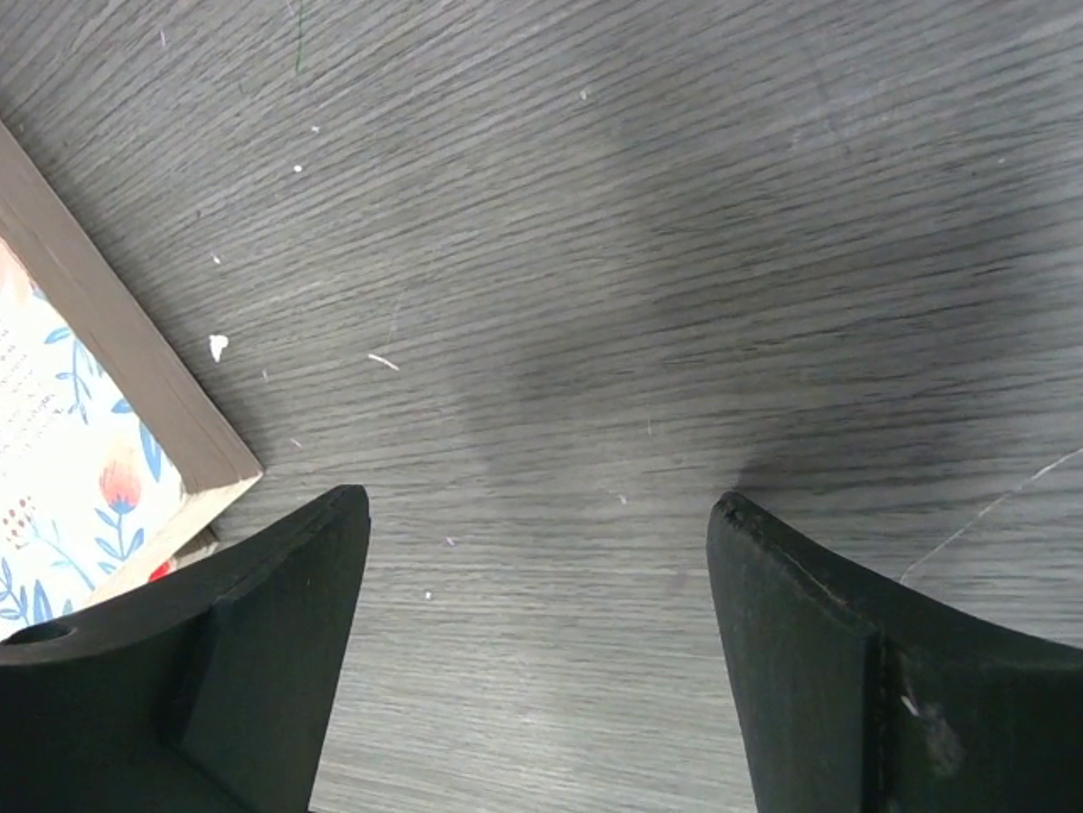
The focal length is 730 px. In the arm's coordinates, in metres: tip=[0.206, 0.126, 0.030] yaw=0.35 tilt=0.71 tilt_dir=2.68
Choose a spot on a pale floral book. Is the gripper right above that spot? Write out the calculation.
Pale floral book: at (10, 481)
Going straight down, the gripper lands at: (583, 463)
Gap right in the picture ≈ -0.170 m
Gap up in the picture ≈ -0.027 m
Picture right, in the arm's axes = (cos(yaw), sin(yaw)) = (cos(0.35), sin(0.35)) = (0.939, 0.343)
Picture up, in the arm's axes = (-sin(yaw), cos(yaw)) = (-0.343, 0.939)
Move = gap right × picture right + gap up × picture up = -0.170 × (0.939, 0.343) + (-0.027) × (-0.343, 0.939) = (-0.150, -0.084) m
Goal = tip + move = (0.206, 0.126) + (-0.150, -0.084) = (0.056, 0.042) m
Distance to move = √((-0.150)² + (-0.084)²) = 0.172 m
Lined up (within 0.02 m)? 0.172 ≥ 0.02, so no
